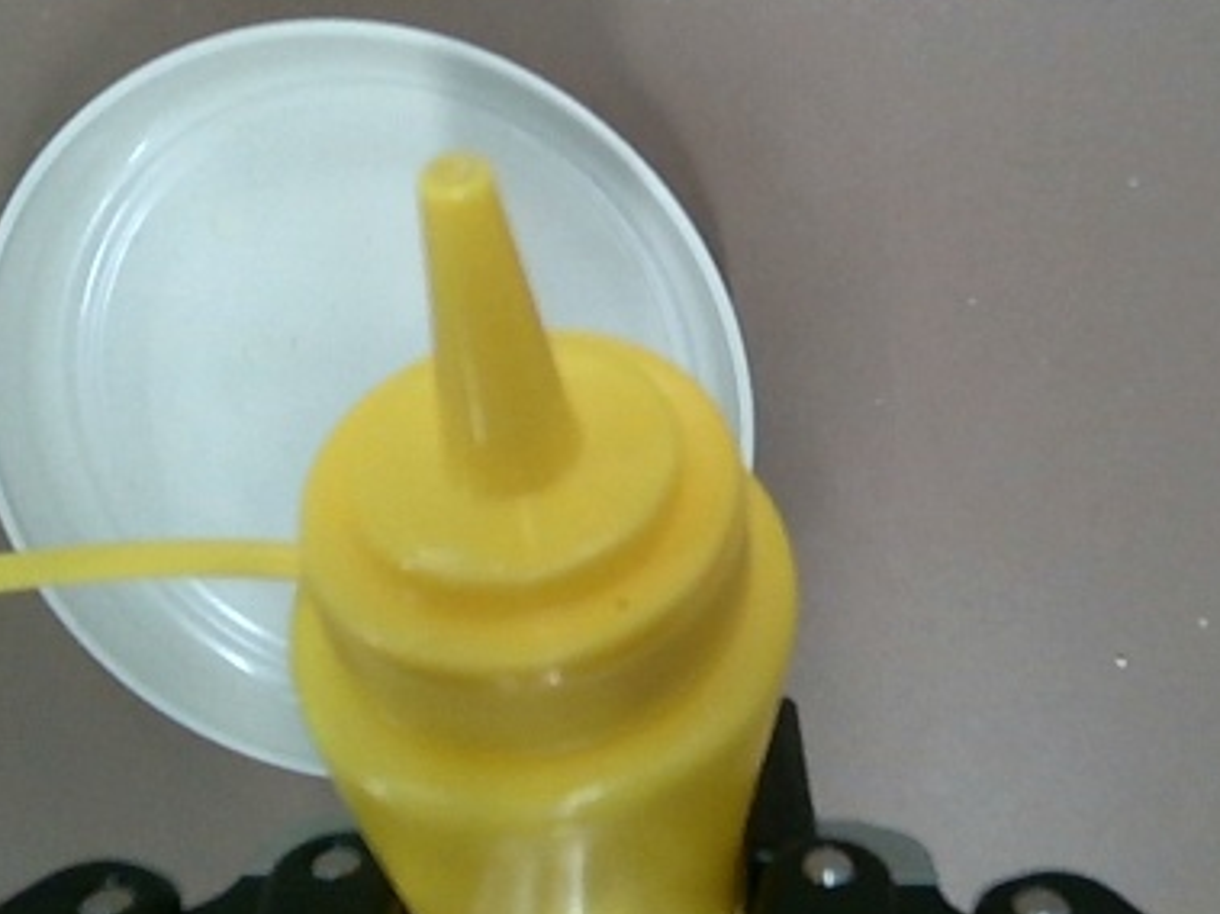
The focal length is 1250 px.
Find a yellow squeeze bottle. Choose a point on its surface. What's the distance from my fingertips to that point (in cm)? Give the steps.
Where the fingertips would meet: pixel (621, 770), depth ≈ 16.4 cm
Yellow squeeze bottle: pixel (548, 571), depth ≈ 9.4 cm
Ahead = object depth - fingertip depth = 9.4 - 16.4 = -7.0 cm
Right of the fingertips ≈ -0.1 cm
Down from the fingertips ≈ -4.1 cm
Distance = √(ahead² + right² + down²) = √((-7.0)² + (-0.1)² + (-4.1)²) = 8.1 cm
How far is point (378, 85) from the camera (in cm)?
29.5
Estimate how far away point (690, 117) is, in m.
0.312
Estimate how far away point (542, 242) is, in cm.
31.3
